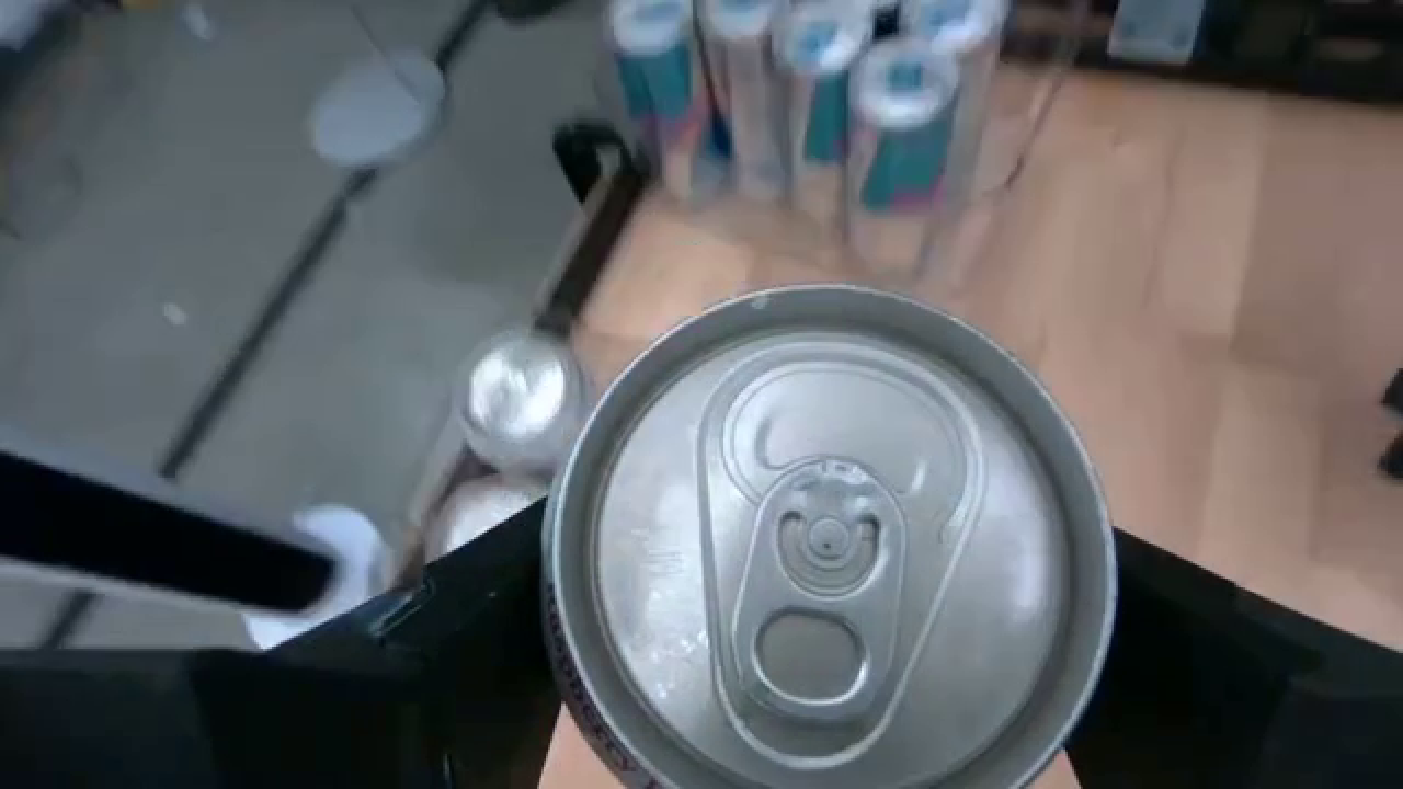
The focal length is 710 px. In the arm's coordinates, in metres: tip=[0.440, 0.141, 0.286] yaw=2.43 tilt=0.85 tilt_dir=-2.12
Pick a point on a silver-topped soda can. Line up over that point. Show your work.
Silver-topped soda can: at (831, 538)
Going straight down, the gripper lands at: (773, 526)
Gap right in the image ~ 0.008 m
Gap up in the image ~ -0.011 m
Image right, in the arm's axes = (cos(yaw), sin(yaw)) = (cos(2.43), sin(2.43)) = (-0.757, 0.653)
Image up, in the arm's axes = (-sin(yaw), cos(yaw)) = (-0.653, -0.757)
Move = gap right * image right + gap up * image up = 0.008 * (-0.757, 0.653) + (-0.011) * (-0.653, -0.757) = (0.001, 0.014) m
Goal = tip + move = (0.440, 0.141) + (0.001, 0.014) = (0.441, 0.155) m
Distance to move = sqrt(0.001**2 + 0.014**2) = 0.014 m
Lined up before moving (within 0.02 m)? 0.014 < 0.02, so yes
